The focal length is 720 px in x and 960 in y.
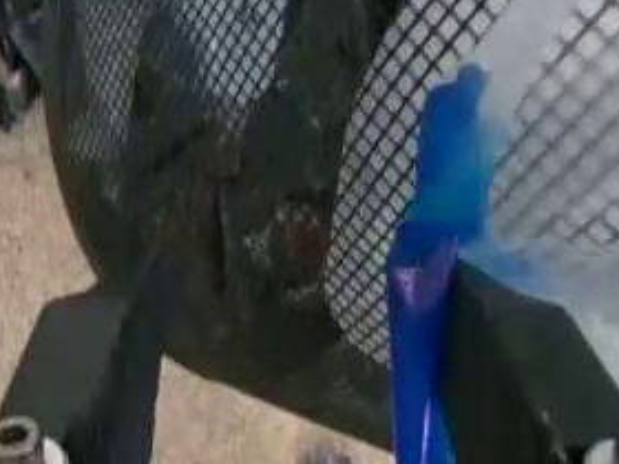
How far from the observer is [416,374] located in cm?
13.3

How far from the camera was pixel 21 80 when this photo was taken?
0.354 m

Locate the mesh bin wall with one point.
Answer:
[202, 91]

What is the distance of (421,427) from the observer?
135 mm

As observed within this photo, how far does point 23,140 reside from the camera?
352 millimetres

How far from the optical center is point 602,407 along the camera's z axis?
9.8 centimetres

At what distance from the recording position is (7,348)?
1.085 ft

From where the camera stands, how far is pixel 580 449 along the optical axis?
0.093m
